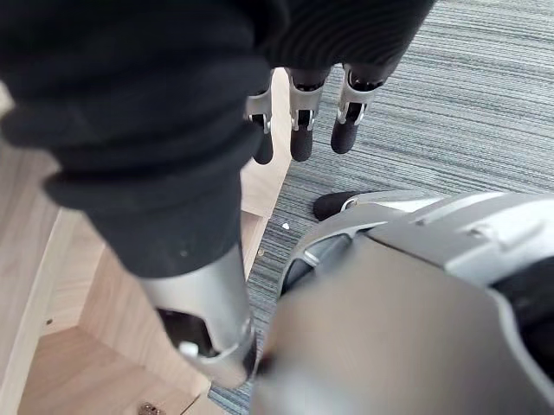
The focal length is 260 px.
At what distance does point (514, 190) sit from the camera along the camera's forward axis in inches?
19.73

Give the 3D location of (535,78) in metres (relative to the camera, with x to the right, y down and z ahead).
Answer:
(0.527, -0.275, 0.506)

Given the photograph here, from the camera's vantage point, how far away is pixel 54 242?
188 mm

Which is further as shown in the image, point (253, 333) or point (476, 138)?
point (476, 138)

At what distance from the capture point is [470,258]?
7.0cm

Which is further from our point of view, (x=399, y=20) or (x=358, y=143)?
(x=358, y=143)

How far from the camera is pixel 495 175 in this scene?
1.679 feet

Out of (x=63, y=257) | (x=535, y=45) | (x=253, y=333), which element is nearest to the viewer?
(x=253, y=333)

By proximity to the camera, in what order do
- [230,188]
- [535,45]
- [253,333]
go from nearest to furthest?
[230,188]
[253,333]
[535,45]

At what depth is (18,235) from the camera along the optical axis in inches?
7.30

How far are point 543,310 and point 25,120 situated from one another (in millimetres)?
116

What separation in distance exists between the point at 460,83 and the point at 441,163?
174mm

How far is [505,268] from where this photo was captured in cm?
6.8

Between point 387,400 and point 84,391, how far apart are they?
60.0 cm

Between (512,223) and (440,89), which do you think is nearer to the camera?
(512,223)

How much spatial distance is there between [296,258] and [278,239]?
0.504 meters

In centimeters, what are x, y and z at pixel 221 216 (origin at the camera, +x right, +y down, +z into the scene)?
(-1.1, 0.0, 6.3)

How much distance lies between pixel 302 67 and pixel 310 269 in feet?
0.210

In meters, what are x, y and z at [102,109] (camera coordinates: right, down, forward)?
(-0.028, -0.018, 0.044)

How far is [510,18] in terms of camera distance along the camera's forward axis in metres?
0.525

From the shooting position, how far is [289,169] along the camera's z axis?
0.625 metres

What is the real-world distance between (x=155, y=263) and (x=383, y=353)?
64 mm

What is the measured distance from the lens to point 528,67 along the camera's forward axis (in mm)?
511
